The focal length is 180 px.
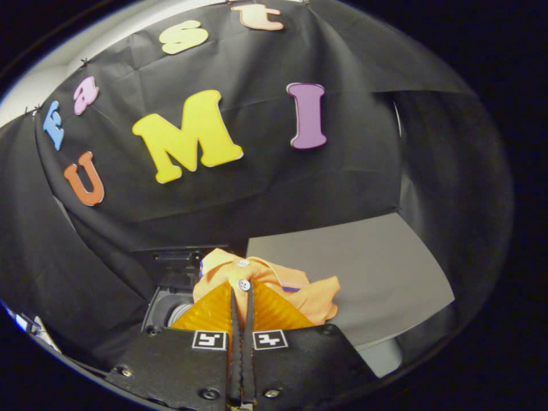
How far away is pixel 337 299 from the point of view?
23.1cm

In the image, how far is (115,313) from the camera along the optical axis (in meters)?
0.680

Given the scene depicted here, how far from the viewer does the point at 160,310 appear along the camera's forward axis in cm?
44.5

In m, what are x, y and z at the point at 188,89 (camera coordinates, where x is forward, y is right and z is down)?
(0.448, -0.267, -0.455)

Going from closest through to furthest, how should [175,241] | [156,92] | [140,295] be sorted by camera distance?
[156,92] → [175,241] → [140,295]

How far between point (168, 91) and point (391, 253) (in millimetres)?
814

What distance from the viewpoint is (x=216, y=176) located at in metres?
0.641

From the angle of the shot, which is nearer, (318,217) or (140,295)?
(318,217)

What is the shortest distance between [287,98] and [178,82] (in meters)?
0.384

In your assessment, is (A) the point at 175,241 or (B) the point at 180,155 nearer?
(B) the point at 180,155

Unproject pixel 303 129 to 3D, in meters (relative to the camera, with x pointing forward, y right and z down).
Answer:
(0.589, 0.114, -0.301)

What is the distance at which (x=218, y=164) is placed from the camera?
62.0 centimetres

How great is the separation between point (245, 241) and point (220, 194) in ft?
0.941

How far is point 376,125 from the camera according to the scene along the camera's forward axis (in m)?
0.569

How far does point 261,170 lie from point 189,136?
11.63 inches

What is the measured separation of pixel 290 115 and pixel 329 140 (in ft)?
0.579

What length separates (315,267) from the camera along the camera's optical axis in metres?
0.304

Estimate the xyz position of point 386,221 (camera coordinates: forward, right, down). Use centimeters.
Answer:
(37.0, 26.8, 4.1)

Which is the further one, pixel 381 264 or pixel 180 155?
pixel 180 155

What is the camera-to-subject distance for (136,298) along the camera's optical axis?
905 mm

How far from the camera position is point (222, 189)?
0.674 meters

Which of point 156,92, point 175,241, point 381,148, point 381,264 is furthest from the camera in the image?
point 175,241

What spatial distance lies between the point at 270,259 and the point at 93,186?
923mm
